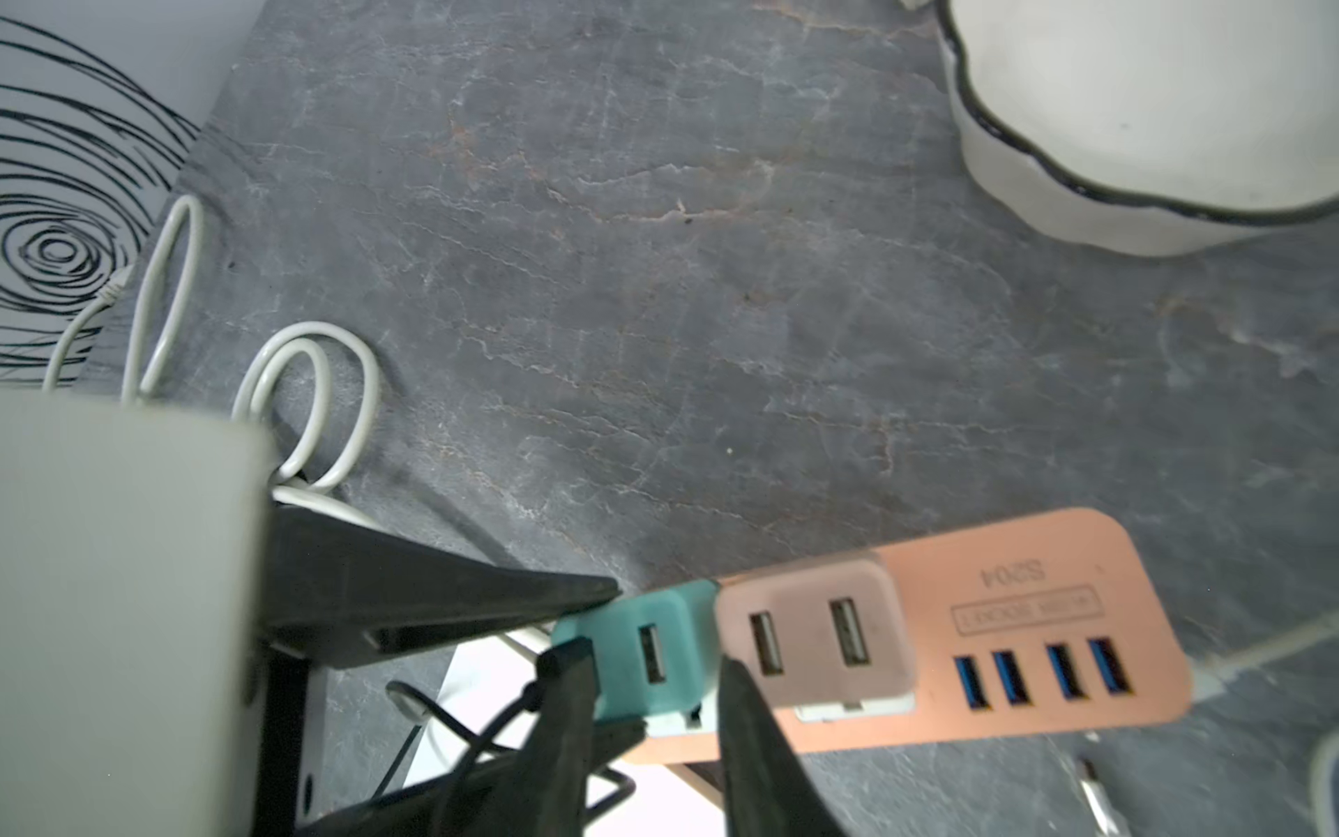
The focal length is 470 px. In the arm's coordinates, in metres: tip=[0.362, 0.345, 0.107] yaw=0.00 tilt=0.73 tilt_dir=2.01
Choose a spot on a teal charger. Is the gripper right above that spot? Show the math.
Teal charger: pixel (637, 653)
Going straight down, the gripper lands at: (685, 660)
Gap right in the image: about -0.012 m
Gap up in the image: about 0.001 m
Image right, in the arm's axes = (cos(yaw), sin(yaw)) = (cos(0.00), sin(0.00)) = (1.000, 0.000)
Image up, in the arm's axes = (-sin(yaw), cos(yaw)) = (0.000, 1.000)
Move = gap right * image right + gap up * image up = -0.012 * (1.000, 0.000) + 0.001 * (0.000, 1.000) = (-0.012, 0.001) m
Target = tip + move = (0.362, 0.345) + (-0.012, 0.001) = (0.350, 0.346) m
Distance to move = sqrt((-0.012)^2 + 0.001^2) = 0.012 m
Lined up (within 0.02 m)? 0.012 < 0.02, so yes
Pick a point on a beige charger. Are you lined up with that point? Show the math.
Beige charger: pixel (813, 637)
Going straight down, the gripper lands at: (685, 660)
Gap right in the image: about 0.029 m
Gap up in the image: about 0.008 m
Image right, in the arm's axes = (cos(yaw), sin(yaw)) = (cos(0.00), sin(0.00)) = (1.000, 0.000)
Image up, in the arm's axes = (-sin(yaw), cos(yaw)) = (0.000, 1.000)
Move = gap right * image right + gap up * image up = 0.029 * (1.000, 0.000) + 0.008 * (0.000, 1.000) = (0.029, 0.008) m
Target = tip + move = (0.362, 0.345) + (0.029, 0.008) = (0.391, 0.353) m
Distance to move = sqrt(0.029^2 + 0.008^2) = 0.030 m
Lined up (within 0.02 m)? 0.030 >= 0.02, so no
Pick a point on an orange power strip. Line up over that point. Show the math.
Orange power strip: pixel (1014, 630)
Going straight down, the gripper lands at: (685, 660)
Gap right in the image: about 0.078 m
Gap up in the image: about 0.003 m
Image right, in the arm's axes = (cos(yaw), sin(yaw)) = (cos(0.00), sin(0.00)) = (1.000, 0.000)
Image up, in the arm's axes = (-sin(yaw), cos(yaw)) = (0.000, 1.000)
Move = gap right * image right + gap up * image up = 0.078 * (1.000, 0.000) + 0.003 * (0.000, 1.000) = (0.078, 0.003) m
Target = tip + move = (0.362, 0.345) + (0.078, 0.003) = (0.440, 0.348) m
Distance to move = sqrt(0.078^2 + 0.003^2) = 0.078 m
Lined up before moving (within 0.02 m)? 0.078 >= 0.02, so no
